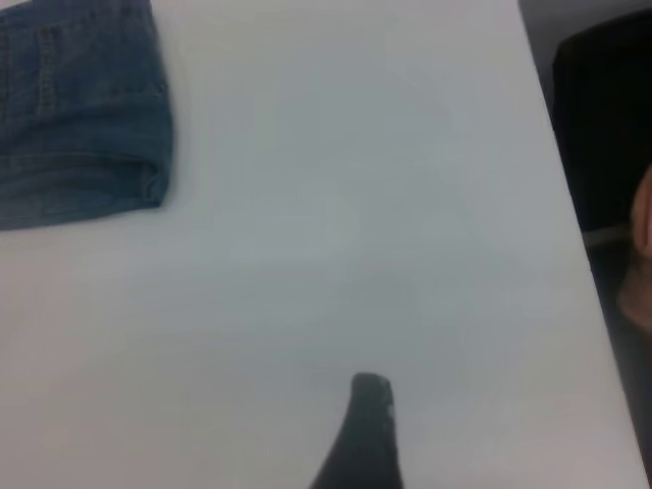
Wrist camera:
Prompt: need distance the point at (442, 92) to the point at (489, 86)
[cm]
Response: 4.0

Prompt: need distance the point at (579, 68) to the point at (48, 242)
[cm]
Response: 51.7

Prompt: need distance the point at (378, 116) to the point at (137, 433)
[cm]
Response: 31.9

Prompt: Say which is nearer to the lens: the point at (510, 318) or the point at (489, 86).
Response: point at (510, 318)

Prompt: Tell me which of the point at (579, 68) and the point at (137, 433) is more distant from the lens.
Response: point at (579, 68)

